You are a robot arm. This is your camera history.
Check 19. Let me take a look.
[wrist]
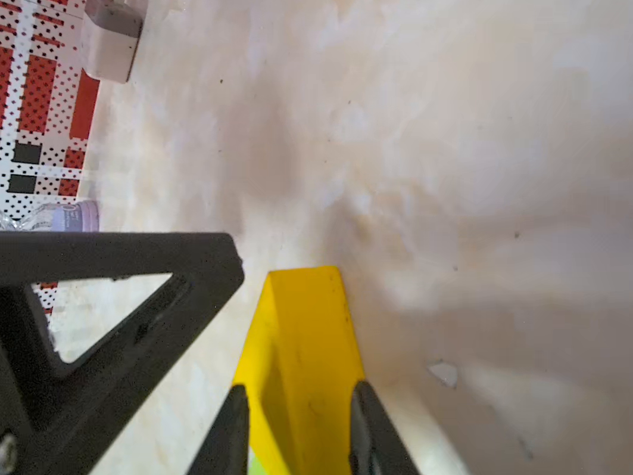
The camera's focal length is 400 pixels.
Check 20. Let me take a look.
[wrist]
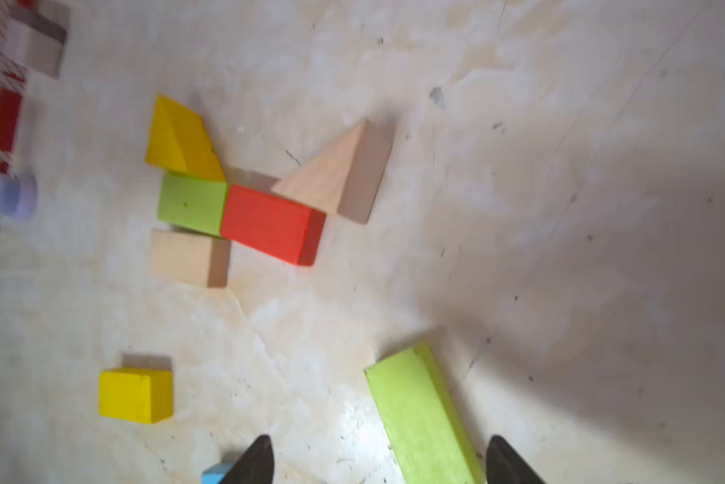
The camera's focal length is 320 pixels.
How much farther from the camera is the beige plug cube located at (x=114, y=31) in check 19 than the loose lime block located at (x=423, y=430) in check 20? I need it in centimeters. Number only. 11.7
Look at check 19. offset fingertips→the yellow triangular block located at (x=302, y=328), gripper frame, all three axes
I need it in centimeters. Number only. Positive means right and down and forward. 0.3, -1.0, 1.6
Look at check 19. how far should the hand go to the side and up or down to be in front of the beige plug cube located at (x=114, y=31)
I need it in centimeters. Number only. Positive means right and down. -11.2, -5.6
